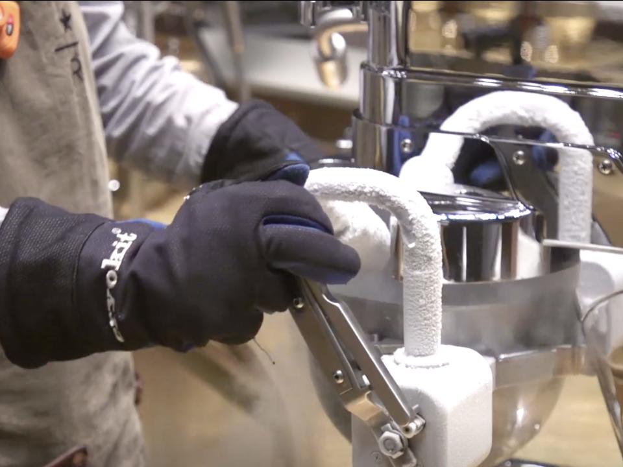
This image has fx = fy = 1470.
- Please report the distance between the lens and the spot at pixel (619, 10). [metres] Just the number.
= 1.537
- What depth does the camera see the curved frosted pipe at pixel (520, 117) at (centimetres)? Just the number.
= 144.7
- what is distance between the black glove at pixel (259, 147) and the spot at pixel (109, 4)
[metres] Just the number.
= 0.348
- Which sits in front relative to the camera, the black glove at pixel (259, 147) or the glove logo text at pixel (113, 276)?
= glove logo text
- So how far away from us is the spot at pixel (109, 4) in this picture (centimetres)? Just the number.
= 199.8
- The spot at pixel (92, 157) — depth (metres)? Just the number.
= 1.769
